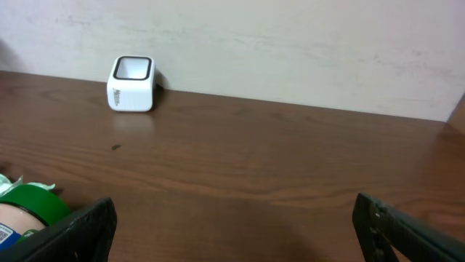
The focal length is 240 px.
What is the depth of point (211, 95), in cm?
60.5
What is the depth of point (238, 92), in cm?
61.0
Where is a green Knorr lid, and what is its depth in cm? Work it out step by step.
Pixel: (27, 196)
Opposite edges: (30, 213), (43, 188)
Size in the image = sqrt((43 - 30)^2 + (213 - 188)^2) = 28 px
Real size ≈ 2.5 cm
Depth = focal length * real size / size in the image = 240 * 2.5 / 28 = 21.4 cm
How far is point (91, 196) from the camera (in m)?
0.299
